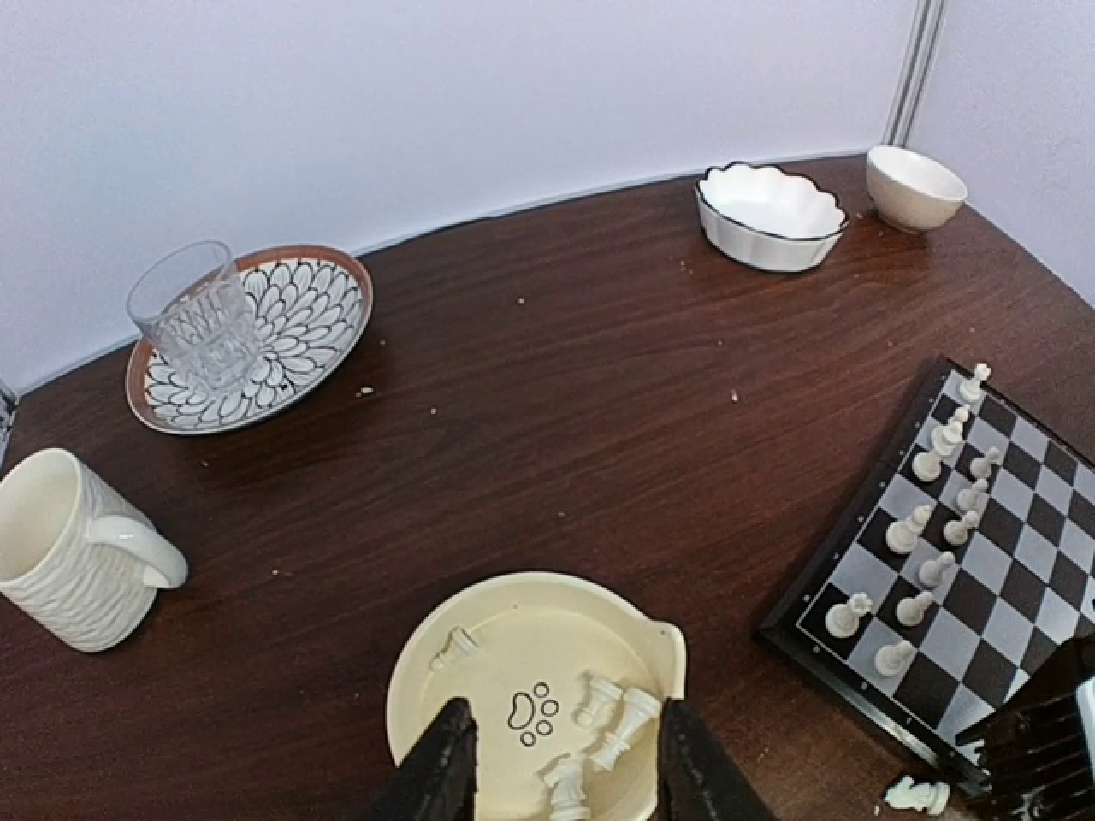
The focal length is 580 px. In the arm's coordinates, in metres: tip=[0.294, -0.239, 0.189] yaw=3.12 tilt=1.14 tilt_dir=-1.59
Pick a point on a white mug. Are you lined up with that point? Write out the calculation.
White mug: pixel (86, 563)
Spot straight below the gripper: (567, 791)
Error right in the image ≈ -0.256 m
Error up in the image ≈ 0.069 m
Image right, in the arm's axes = (cos(yaw), sin(yaw)) = (cos(3.12), sin(3.12)) = (-1.000, 0.022)
Image up, in the arm's axes = (-sin(yaw), cos(yaw)) = (-0.022, -1.000)
Move = error right × image right + error up × image up = -0.256 × (-1.000, 0.022) + 0.069 × (-0.022, -1.000) = (0.254, -0.075) m
Goal = tip + move = (0.294, -0.239) + (0.254, -0.075) = (0.548, -0.314) m
Distance to move = √(0.254² + (-0.075)²) = 0.265 m
Lined up (within 0.02 m)? 0.265 ≥ 0.02, so no
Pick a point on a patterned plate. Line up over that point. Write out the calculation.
Patterned plate: pixel (310, 291)
Spot straight below the gripper: (567, 791)
Error right in the image ≈ -0.215 m
Error up in the image ≈ 0.347 m
Image right, in the arm's axes = (cos(yaw), sin(yaw)) = (cos(3.12), sin(3.12)) = (-1.000, 0.022)
Image up, in the arm's axes = (-sin(yaw), cos(yaw)) = (-0.022, -1.000)
Move = error right × image right + error up × image up = -0.215 × (-1.000, 0.022) + 0.347 × (-0.022, -1.000) = (0.207, -0.352) m
Goal = tip + move = (0.294, -0.239) + (0.207, -0.352) = (0.501, -0.591) m
Distance to move = √(0.207² + (-0.352)²) = 0.408 m
Lined up already (within 0.02 m)? 0.408 ≥ 0.02, so no
